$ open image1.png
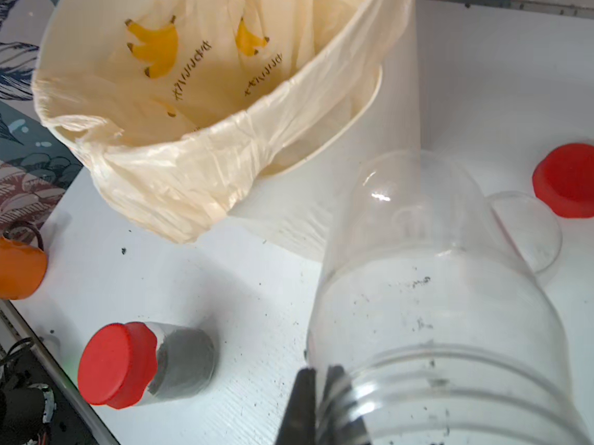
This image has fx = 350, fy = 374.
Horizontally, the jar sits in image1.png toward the left.
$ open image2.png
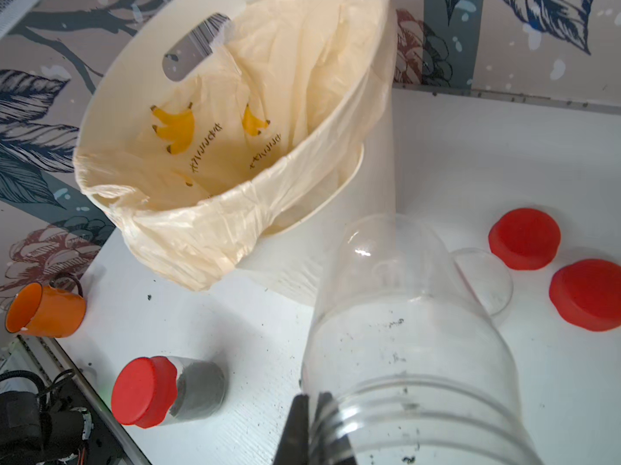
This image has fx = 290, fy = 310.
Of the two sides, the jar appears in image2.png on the left.
